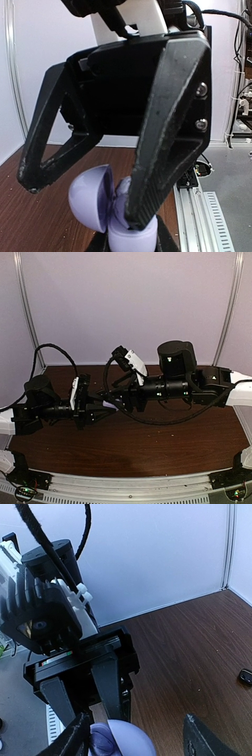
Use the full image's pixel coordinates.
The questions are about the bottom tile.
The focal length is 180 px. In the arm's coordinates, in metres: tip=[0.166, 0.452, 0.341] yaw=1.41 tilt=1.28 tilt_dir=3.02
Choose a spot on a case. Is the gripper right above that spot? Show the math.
Case: at (126, 741)
Where the gripper would land: (136, 724)
Offset right in the picture ≈ -0.005 m
Offset up in the picture ≈ -0.012 m
Picture right, in the arm's axes = (cos(yaw), sin(yaw)) = (cos(1.41), sin(1.41)) = (0.160, 0.987)
Picture up, in the arm's axes = (-sin(yaw), cos(yaw)) = (-0.987, 0.160)
Move = offset right * picture right + offset up * picture up = -0.005 * (0.160, 0.987) + (-0.012) * (-0.987, 0.160) = (0.011, -0.007) m
Target = tip + move = (0.166, 0.452) + (0.011, -0.007) = (0.177, 0.445) m
Distance to move = sqrt(0.011^2 + (-0.007)^2) = 0.013 m
Lined up (within 0.02 m)? 0.013 < 0.02, so yes
